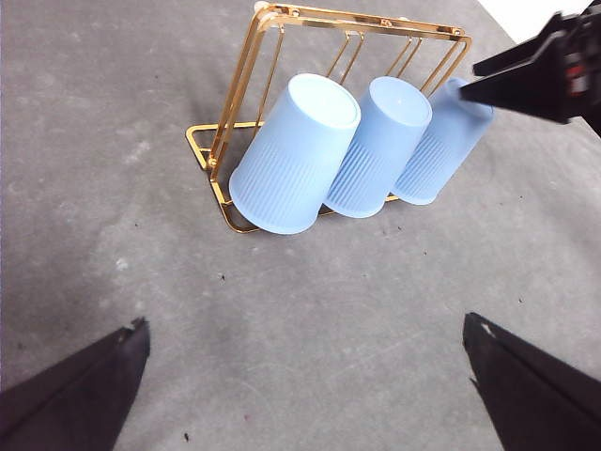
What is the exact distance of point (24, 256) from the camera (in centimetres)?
30.6

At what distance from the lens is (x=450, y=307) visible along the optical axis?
44.3 cm

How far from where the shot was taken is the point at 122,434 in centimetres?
27.3

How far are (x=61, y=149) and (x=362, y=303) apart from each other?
29.6cm

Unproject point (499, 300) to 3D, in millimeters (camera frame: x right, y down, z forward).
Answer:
(214, 83, 479)

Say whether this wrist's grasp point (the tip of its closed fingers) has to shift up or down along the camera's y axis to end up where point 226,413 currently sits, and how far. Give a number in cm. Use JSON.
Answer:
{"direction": "down", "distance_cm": 10.4}

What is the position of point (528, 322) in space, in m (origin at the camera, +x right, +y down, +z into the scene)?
(0.246, 0.108, 0.478)

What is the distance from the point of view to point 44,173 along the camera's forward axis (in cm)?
34.6

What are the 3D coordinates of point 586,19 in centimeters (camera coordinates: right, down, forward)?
(17.8, -13.3, 27.2)

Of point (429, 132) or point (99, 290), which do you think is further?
point (429, 132)

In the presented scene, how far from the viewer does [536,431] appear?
3.51 inches

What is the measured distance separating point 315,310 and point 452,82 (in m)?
0.233

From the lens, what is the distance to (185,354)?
1.030 ft

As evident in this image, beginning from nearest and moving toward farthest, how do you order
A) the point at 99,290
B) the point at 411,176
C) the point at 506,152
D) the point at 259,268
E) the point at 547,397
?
the point at 547,397, the point at 99,290, the point at 259,268, the point at 411,176, the point at 506,152

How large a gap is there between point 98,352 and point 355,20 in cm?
30.1

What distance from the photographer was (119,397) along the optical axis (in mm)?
106

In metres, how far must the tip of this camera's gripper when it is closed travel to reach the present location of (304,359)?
0.239

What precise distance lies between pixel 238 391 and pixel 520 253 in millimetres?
400

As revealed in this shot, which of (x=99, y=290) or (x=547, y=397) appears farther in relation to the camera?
(x=99, y=290)

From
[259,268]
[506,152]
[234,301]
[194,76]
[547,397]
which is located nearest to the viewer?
[547,397]

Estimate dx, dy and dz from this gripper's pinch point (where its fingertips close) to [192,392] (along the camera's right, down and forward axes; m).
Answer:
(-0.083, 0.088, 0.179)

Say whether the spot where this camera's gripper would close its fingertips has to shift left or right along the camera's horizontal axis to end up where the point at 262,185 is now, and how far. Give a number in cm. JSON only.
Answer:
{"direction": "left", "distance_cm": 3.6}

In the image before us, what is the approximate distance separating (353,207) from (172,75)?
248mm

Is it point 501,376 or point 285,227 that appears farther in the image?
point 285,227

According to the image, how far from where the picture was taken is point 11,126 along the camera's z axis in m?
0.356

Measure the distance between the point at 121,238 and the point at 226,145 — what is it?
0.116 m

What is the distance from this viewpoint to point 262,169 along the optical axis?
1.050 ft
